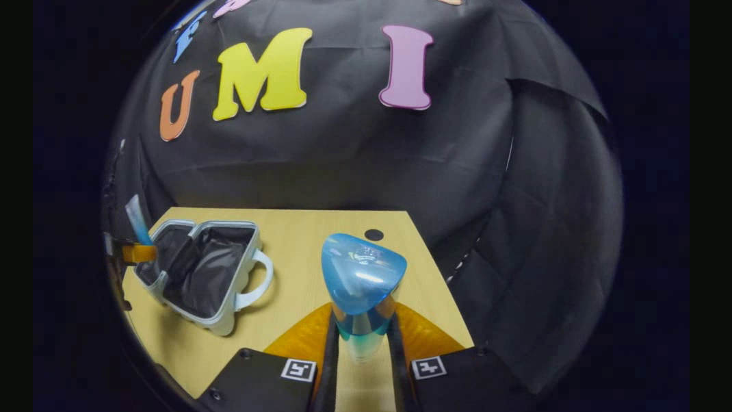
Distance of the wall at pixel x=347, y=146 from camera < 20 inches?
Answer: no
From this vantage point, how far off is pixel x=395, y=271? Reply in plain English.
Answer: 3.5 inches or so.
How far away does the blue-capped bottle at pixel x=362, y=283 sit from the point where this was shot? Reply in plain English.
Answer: The camera is 3.4 inches from the blue-capped bottle at pixel x=362, y=283.
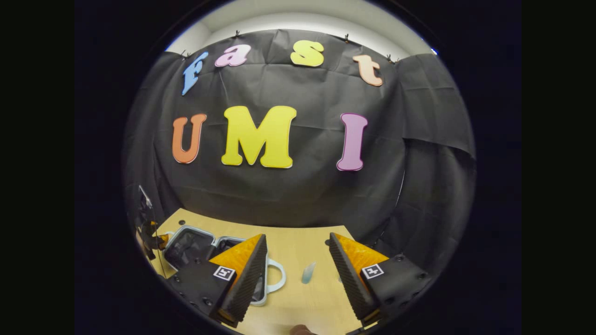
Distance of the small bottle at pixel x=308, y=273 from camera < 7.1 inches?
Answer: no
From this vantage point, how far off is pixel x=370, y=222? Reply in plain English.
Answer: 34.8 inches or so.
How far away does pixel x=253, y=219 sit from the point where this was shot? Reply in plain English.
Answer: The camera is 31.7 inches from pixel x=253, y=219.
